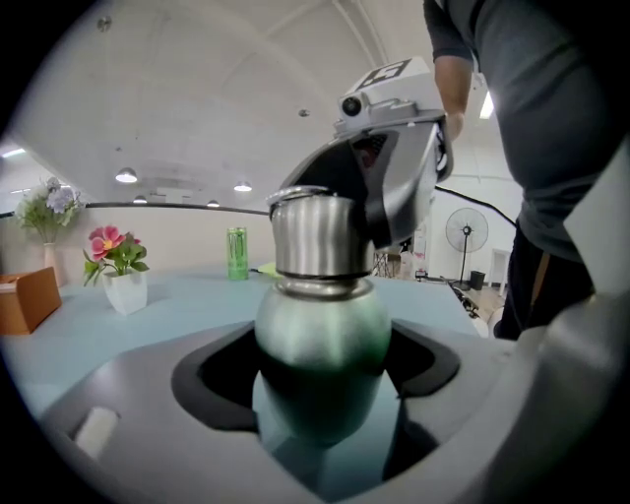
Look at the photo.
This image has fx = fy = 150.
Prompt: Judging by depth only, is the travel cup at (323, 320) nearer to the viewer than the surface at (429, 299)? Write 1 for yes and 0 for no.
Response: 1

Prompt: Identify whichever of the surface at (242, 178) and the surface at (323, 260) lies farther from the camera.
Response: The surface at (242, 178)

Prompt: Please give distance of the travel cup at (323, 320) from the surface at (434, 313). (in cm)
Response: 26 cm

